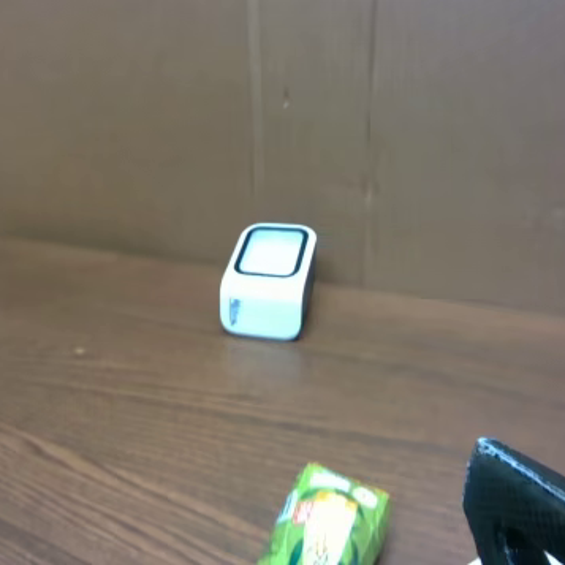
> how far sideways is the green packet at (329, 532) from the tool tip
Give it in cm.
Something like 6.3 centimetres to the right.
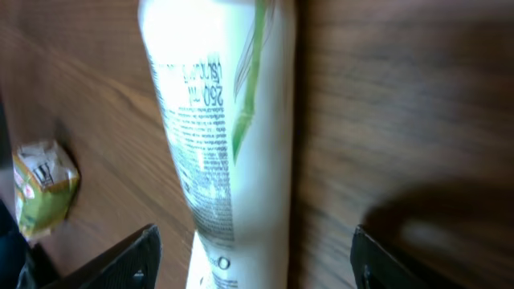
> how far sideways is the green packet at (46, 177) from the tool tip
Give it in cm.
Something like 19.6 centimetres to the left.
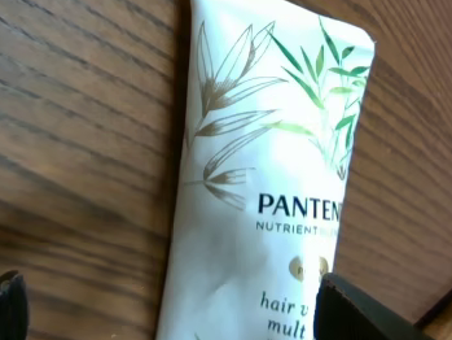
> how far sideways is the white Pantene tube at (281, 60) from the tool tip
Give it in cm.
Something like 3.5 centimetres to the right.
